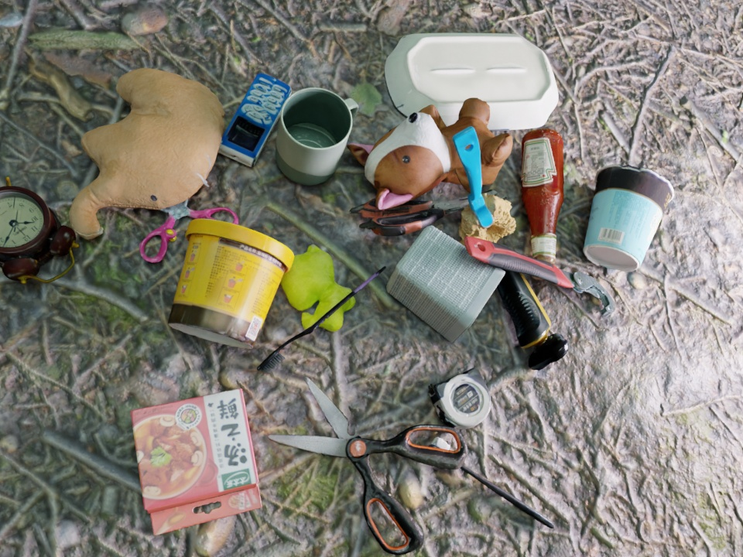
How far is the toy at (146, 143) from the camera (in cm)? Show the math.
Edge pixels: (207, 88), (78, 235)
Real size across the view ≈ 22.5 cm
Size in the image = √((207 − 78)² + (235 − 88)²) = 196 px
Focal length ≈ 710 px
Depth = focal length × real size / size in the image = 710 × 22.5 / 196 = 81.5 cm
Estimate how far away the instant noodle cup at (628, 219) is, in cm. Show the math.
Edge pixels: (638, 168), (619, 270)
Real size across the view ≈ 14.3 cm
Size in the image = √((638 − 619)² + (270 − 168)²) = 104 px
Depth = focal length × real size / size in the image = 710 × 14.3 / 104 = 97.6 cm
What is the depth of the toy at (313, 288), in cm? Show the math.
Edge pixels: (295, 255), (338, 329)
Real size across the view ≈ 10.3 cm
Size in the image = √((338 − 295)² + (329 − 255)²) = 86 px
Depth = focal length × real size / size in the image = 710 × 10.3 / 86 = 85.0 cm
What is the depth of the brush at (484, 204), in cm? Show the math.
Edge pixels: (473, 128), (481, 239)
Real size across the view ≈ 13.1 cm
Size in the image = √((481 − 473)² + (239 − 128)²) = 111 px
Depth = focal length × real size / size in the image = 710 × 13.1 / 111 = 83.8 cm
